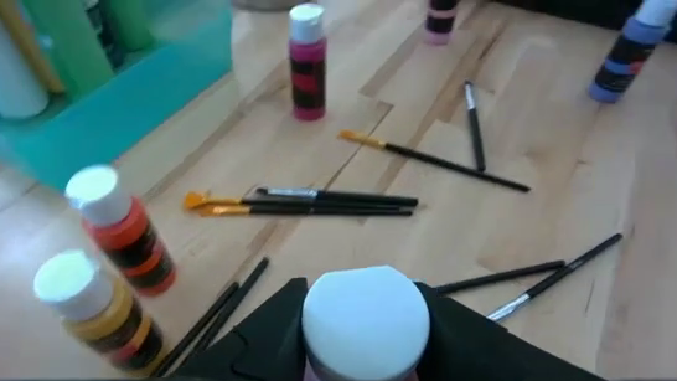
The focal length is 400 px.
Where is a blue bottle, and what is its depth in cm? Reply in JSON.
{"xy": [646, 29], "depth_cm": 36.5}
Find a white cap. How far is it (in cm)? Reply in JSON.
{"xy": [365, 320], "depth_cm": 8.7}
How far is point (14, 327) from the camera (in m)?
0.284
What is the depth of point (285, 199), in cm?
35.2
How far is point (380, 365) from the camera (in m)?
0.082
